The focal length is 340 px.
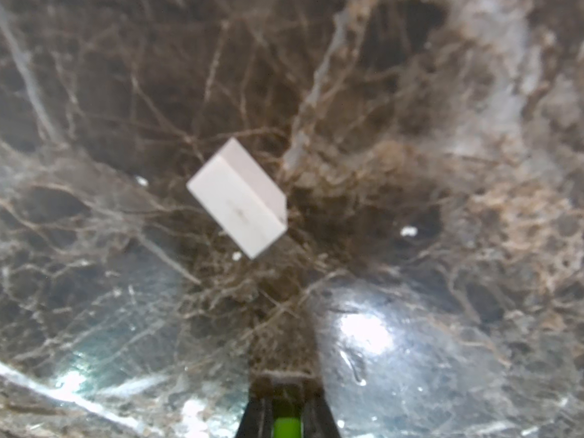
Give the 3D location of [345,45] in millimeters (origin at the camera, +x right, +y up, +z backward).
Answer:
(10, 30, -62)

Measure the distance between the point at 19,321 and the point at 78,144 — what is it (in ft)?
0.158

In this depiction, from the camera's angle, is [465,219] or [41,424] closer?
[465,219]

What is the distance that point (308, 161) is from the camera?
0.070 meters

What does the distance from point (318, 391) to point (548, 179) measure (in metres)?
0.073

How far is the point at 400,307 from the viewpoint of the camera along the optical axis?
8.3 centimetres

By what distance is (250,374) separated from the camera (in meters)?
0.090

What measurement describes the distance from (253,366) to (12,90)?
78 millimetres

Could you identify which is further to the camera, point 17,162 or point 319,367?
point 319,367

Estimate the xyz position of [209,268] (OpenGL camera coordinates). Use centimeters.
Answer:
(-1.9, -1.1, -7.8)

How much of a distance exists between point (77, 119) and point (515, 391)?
0.124 metres

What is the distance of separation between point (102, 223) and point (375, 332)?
69mm

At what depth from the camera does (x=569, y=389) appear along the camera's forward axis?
9.3 cm

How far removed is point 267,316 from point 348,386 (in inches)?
1.21

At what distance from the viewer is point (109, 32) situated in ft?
0.200

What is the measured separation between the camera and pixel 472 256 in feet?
0.256

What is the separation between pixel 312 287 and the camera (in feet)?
0.263

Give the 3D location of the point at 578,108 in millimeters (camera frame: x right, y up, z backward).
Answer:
(56, 20, -67)

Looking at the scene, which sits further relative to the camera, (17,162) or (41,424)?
(41,424)

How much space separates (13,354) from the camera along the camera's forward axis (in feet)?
0.282

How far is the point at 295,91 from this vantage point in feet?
0.214
